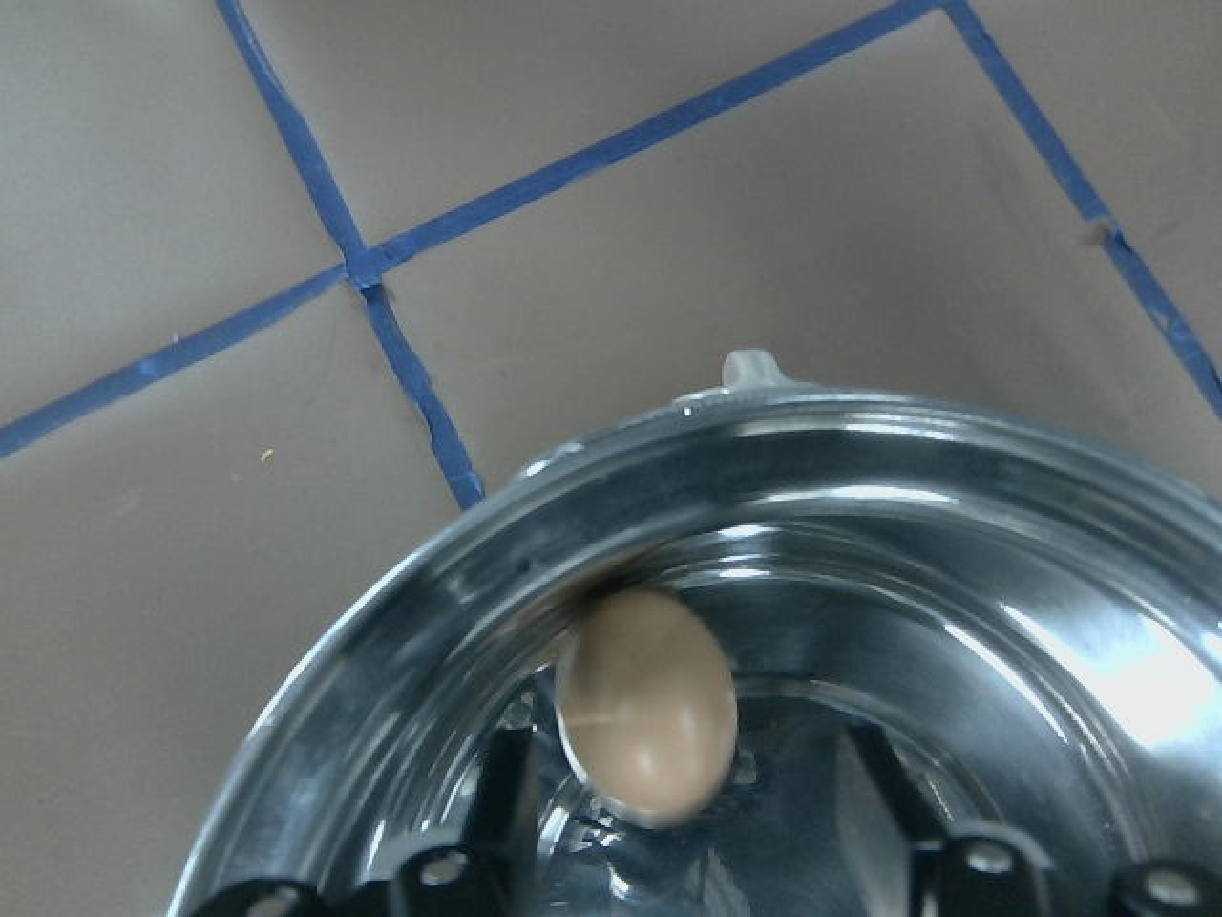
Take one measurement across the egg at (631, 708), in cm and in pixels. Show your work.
Actual size ~ 4.1 cm
Opposite edges: (558, 708), (736, 708)
Apparent size = 736 - 558 = 178 px
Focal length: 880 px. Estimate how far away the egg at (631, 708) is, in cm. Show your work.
Distance from the camera = focal length * actual size / apparent size = 880 * 4.1 / 178 = 20.3 cm
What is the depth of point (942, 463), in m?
0.167
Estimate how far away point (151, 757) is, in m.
0.272
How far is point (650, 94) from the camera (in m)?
0.321
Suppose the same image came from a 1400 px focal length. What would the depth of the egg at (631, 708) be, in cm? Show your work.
Distance from the camera = focal length * actual size / apparent size = 1400 * 4.1 / 178 = 32.2 cm
